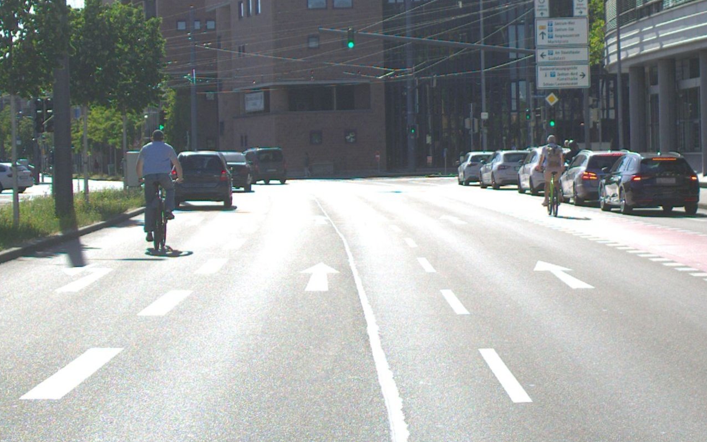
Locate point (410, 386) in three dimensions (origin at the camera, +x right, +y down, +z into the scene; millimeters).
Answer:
(372, 1071, 12422)

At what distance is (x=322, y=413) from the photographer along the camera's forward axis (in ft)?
36.8

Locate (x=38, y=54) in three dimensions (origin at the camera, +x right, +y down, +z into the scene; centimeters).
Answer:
(-583, -306, 3523)

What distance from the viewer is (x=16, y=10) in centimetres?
3496

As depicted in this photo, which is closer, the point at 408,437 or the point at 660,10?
the point at 408,437

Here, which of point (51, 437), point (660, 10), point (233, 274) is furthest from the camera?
point (660, 10)

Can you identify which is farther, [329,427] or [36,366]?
[36,366]

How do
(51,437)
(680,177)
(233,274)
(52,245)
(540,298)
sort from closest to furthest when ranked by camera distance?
(51,437)
(540,298)
(233,274)
(52,245)
(680,177)

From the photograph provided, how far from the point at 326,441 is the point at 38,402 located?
7.65ft

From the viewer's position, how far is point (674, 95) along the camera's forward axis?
231 feet

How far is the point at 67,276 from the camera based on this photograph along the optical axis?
22.4 metres

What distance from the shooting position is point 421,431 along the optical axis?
10300 millimetres

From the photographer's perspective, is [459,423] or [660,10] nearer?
[459,423]

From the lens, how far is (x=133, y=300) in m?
19.0

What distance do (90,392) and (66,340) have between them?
322cm

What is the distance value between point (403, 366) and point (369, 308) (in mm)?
4839

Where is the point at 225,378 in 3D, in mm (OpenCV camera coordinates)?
(-849, 1044, 12718)

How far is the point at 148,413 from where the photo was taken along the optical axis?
11.3 metres

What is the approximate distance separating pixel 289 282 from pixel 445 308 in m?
3.82

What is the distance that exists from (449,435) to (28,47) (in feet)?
86.9

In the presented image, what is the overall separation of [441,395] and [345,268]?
11890 mm

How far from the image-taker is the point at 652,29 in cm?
7828

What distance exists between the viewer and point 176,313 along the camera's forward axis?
17745 mm
